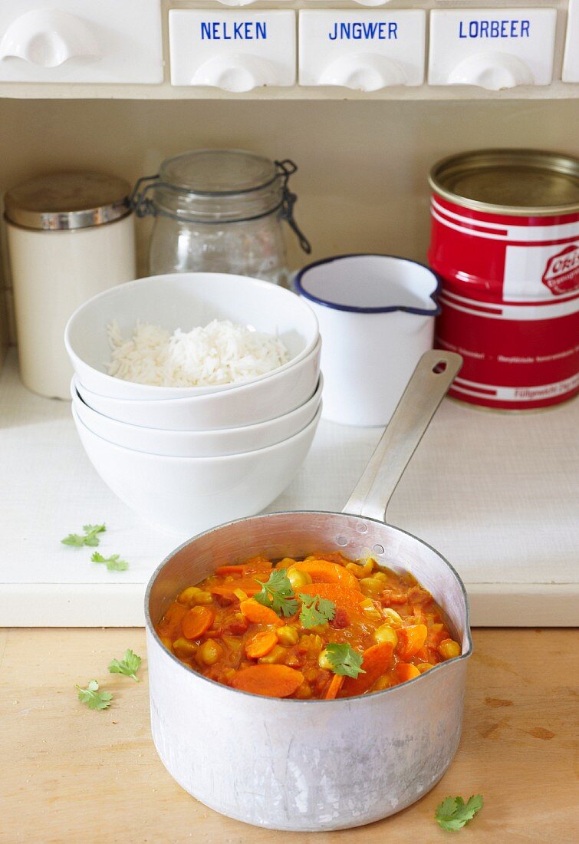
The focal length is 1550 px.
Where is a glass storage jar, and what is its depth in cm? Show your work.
Location: (218, 213)
Edge pixels: (133, 205), (294, 222)
Span in pixels = √((294 − 133)² + (222 − 205)²) = 162 px
Actual span ≈ 11.8 cm
Depth = focal length × actual span / span in pixels = 1550 × 11.8 / 162 = 112.9 cm
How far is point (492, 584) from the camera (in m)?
0.958
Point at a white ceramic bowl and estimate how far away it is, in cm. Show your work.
Location: (185, 315)
Edge pixels: (64, 341), (310, 308)
Span in pixels = √((310 − 64)² + (341 − 308)²) = 248 px
Actual span ≈ 16.8 cm
Depth = focal length × actual span / span in pixels = 1550 × 16.8 / 248 = 105.0 cm
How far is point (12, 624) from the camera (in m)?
0.960
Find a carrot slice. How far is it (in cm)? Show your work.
Location: (268, 680)
Edge pixels: (233, 680), (303, 680)
Span in pixels = 303 − 233 = 70 px
Actual span ≈ 3.8 cm
Depth = focal length × actual span / span in pixels = 1550 × 3.8 / 70 = 84.1 cm
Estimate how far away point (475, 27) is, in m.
0.960
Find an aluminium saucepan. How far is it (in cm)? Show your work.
Location: (334, 733)
Edge pixels: (260, 824), (432, 351)
Span in pixels = √((432 − 260)² + (824 − 351)²) = 503 px
Actual span ≈ 26.8 cm
Depth = focal length × actual span / span in pixels = 1550 × 26.8 / 503 = 82.6 cm
